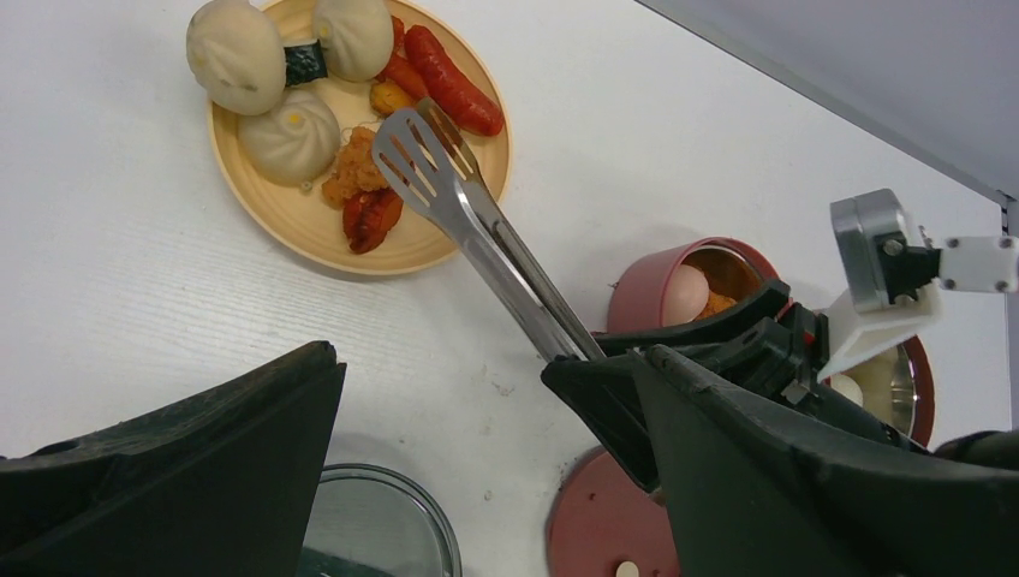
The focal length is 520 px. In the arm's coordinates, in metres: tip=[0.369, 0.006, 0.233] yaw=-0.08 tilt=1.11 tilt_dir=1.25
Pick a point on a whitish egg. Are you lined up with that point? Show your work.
Whitish egg: pixel (685, 292)
Where the gripper would land, going straight down: (358, 371)
Gap right in the picture ≈ 0.247 m
Gap up in the picture ≈ 0.066 m
Picture right, in the arm's axes = (cos(yaw), sin(yaw)) = (cos(-0.08), sin(-0.08)) = (0.997, -0.080)
Picture up, in the arm's axes = (-sin(yaw), cos(yaw)) = (0.080, 0.997)
Move = gap right · picture right + gap up · picture up = 0.247 · (0.997, -0.080) + 0.066 · (0.080, 0.997) = (0.252, 0.046) m
Goal = tip + move = (0.369, 0.006) + (0.252, 0.046) = (0.621, 0.052) m
Length of the move = √(0.252² + 0.046²) = 0.256 m
Lined up (within 0.02 m)? 0.256 ≥ 0.02, so no
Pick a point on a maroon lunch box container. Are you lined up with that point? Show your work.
Maroon lunch box container: pixel (643, 301)
Where the gripper would land, going straight down: (358, 371)
Gap right in the picture ≈ 0.201 m
Gap up in the picture ≈ 0.055 m
Picture right, in the arm's axes = (cos(yaw), sin(yaw)) = (cos(-0.08), sin(-0.08)) = (0.997, -0.080)
Picture up, in the arm's axes = (-sin(yaw), cos(yaw)) = (0.080, 0.997)
Move = gap right · picture right + gap up · picture up = 0.201 · (0.997, -0.080) + 0.055 · (0.080, 0.997) = (0.205, 0.039) m
Goal = tip + move = (0.369, 0.006) + (0.205, 0.039) = (0.574, 0.045) m
Length of the move = √(0.205² + 0.039²) = 0.209 m
Lined up (within 0.02 m)? 0.209 ≥ 0.02, so no
